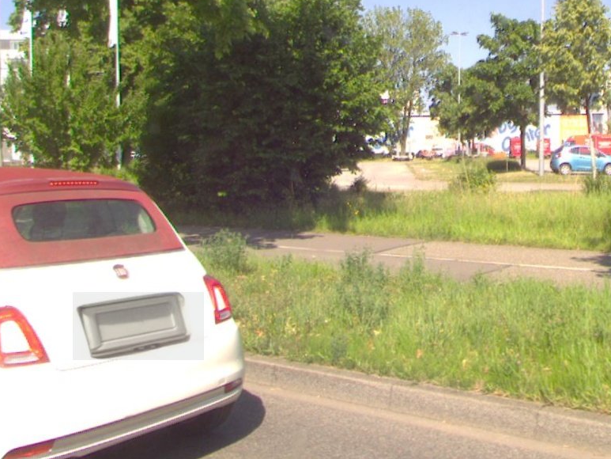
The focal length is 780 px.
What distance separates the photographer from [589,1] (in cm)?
2077

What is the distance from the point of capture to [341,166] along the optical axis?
19.8m

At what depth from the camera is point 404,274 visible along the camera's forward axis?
9.51m

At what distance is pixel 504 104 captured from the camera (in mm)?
35801

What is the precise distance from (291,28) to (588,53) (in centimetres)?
840

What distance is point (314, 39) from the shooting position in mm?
17462

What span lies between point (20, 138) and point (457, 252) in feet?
54.2

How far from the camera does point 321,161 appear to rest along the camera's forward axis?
18.2 meters

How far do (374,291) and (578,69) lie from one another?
48.7ft

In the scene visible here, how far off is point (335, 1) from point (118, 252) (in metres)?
15.8

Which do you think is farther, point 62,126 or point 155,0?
point 155,0

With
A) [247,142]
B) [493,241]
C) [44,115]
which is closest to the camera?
[493,241]

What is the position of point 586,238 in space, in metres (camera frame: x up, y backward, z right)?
(-0.16, -12.70, 4.75)

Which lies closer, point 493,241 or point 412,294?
point 412,294

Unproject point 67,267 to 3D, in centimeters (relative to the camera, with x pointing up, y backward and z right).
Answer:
(-16, -379, -108)

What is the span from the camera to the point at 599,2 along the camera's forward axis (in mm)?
20905

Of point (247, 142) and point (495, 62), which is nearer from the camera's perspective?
point (247, 142)

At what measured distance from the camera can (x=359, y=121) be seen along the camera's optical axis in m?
17.9

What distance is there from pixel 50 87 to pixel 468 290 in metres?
18.1

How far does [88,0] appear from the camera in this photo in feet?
50.2

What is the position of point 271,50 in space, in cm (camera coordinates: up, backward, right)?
(378, -1710, -74)

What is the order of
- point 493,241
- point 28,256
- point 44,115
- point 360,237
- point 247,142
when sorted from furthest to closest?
point 44,115 → point 247,142 → point 360,237 → point 493,241 → point 28,256

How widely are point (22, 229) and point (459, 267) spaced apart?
7.82 m
